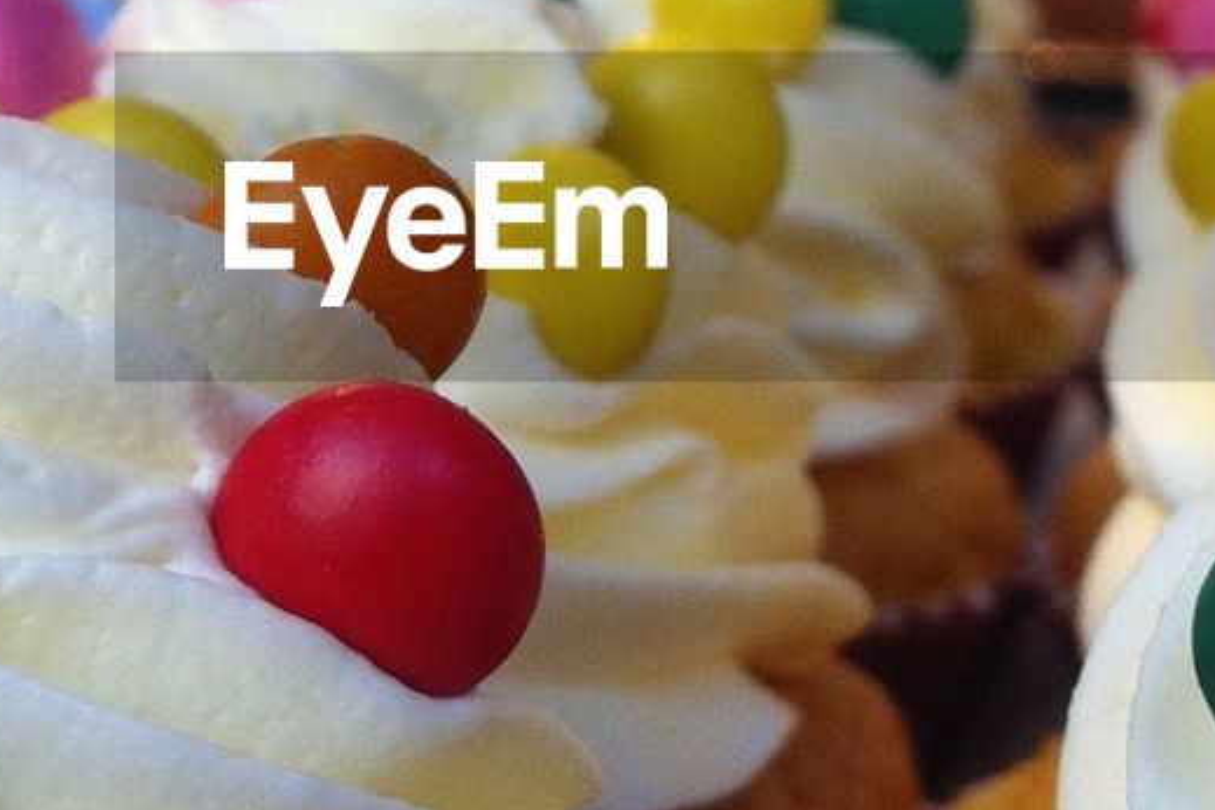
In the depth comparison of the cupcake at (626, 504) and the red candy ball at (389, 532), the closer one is the red candy ball.
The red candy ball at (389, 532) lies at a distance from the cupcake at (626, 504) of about 6.3 cm.
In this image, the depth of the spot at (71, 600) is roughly 20.5 cm.
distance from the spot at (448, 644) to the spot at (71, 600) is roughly 1.6 cm
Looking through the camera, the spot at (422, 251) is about 22.2 cm away.
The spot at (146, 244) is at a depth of 21.4 cm.
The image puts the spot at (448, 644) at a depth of 20.6 cm.
